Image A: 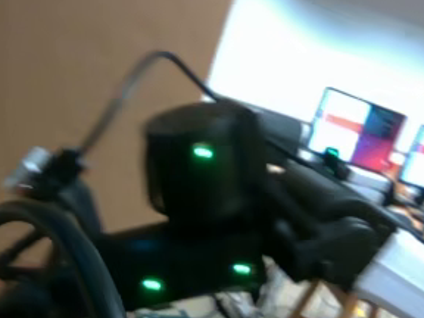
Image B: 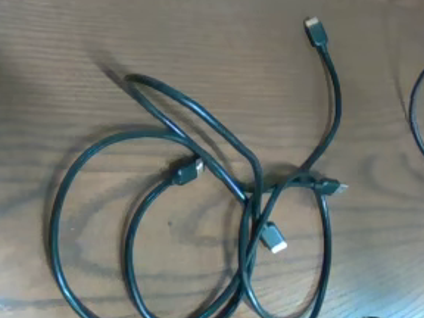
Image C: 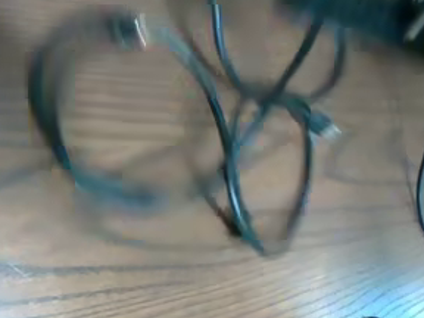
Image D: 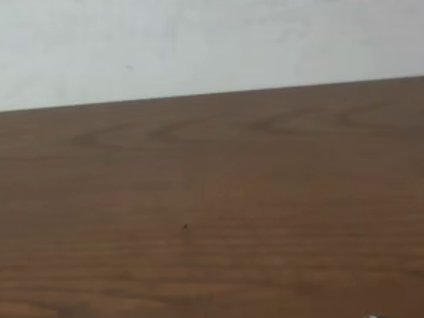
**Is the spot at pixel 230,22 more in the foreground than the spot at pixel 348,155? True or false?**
False.

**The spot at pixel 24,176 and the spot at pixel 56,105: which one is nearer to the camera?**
spot at pixel 24,176

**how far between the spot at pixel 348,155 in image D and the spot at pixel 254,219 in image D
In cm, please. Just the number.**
14.6

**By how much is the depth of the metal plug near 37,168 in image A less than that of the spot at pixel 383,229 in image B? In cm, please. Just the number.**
22.2

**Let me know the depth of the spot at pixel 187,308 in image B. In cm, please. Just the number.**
33.9

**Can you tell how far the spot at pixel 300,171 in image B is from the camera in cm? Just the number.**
44.1

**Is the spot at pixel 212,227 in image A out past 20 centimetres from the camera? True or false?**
True.

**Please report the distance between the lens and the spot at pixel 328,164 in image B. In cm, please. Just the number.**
47.6

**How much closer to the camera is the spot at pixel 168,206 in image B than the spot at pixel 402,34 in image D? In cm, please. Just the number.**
30.0

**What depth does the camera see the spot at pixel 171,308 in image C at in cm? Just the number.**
31.6

